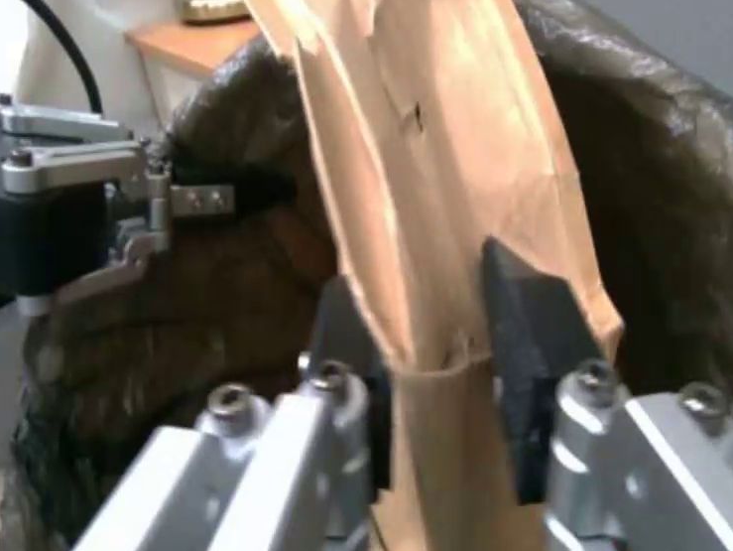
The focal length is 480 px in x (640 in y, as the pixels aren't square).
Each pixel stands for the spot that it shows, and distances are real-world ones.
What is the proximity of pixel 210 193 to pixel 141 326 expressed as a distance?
0.234 feet

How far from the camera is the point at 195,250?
0.247m

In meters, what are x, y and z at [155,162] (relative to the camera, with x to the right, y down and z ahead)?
(-0.094, -0.038, 0.220)

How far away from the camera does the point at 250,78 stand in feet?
0.683

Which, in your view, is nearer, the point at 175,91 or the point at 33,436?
the point at 33,436

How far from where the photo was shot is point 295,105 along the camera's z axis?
219 mm

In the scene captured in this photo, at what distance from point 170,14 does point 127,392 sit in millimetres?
740

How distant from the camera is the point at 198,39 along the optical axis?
0.673 meters

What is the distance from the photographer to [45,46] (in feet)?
2.415

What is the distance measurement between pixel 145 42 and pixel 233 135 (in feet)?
2.048

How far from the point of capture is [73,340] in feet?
0.781

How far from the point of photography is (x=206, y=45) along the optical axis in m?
0.646

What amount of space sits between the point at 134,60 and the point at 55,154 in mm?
747

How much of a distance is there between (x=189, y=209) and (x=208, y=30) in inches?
22.04

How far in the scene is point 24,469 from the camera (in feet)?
0.752

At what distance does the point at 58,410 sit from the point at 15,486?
2.9cm

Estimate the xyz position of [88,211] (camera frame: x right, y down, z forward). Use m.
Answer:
(-0.115, -0.020, 0.207)

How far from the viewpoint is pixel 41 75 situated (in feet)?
2.451

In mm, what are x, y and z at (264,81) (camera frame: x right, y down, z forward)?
(-43, -62, 209)
